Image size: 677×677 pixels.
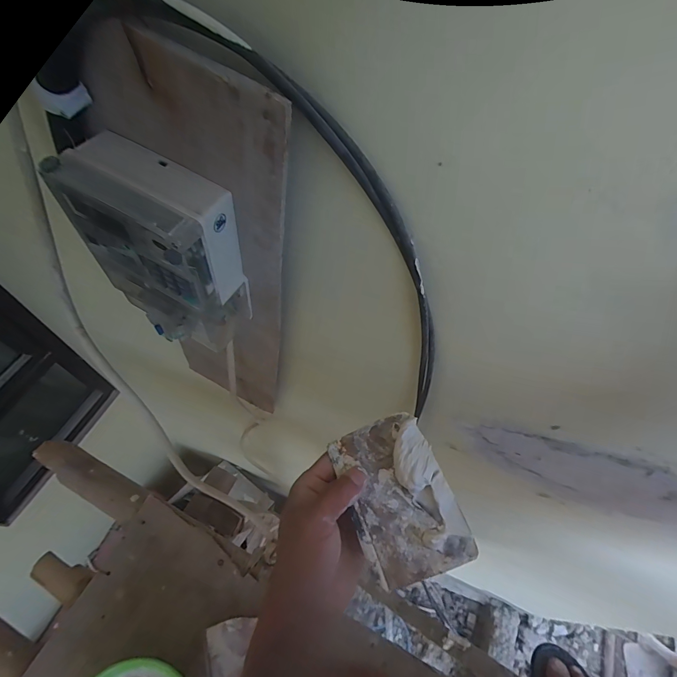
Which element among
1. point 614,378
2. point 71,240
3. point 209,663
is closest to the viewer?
point 614,378

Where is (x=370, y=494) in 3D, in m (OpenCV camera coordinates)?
(0.026, 0.127, 0.303)

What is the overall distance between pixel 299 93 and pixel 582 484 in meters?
0.530

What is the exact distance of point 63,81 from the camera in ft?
0.883

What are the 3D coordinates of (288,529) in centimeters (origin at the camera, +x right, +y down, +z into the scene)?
(-3.8, 14.8, 28.7)

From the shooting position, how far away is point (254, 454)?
1.014m

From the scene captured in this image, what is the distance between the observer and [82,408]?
1.264 metres

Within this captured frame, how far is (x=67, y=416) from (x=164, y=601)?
0.935 metres

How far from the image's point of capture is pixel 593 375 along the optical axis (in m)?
0.352

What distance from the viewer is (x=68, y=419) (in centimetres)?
122.1

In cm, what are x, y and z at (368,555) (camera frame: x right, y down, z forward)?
(2.4, 16.9, 28.9)

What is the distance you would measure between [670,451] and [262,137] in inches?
17.76

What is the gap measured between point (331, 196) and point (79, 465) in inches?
25.00

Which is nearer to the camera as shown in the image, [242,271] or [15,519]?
[242,271]

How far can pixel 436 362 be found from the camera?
1.273 ft

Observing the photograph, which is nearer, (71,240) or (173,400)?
(71,240)

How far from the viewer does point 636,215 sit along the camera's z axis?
0.207 meters

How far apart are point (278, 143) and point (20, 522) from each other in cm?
143.4

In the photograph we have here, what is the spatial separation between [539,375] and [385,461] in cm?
18.8

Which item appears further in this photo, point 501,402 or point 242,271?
point 501,402

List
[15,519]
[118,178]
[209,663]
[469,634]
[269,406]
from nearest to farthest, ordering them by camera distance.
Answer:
[118,178] < [209,663] < [269,406] < [15,519] < [469,634]

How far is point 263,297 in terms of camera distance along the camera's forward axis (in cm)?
41.0

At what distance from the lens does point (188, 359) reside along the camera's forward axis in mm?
740
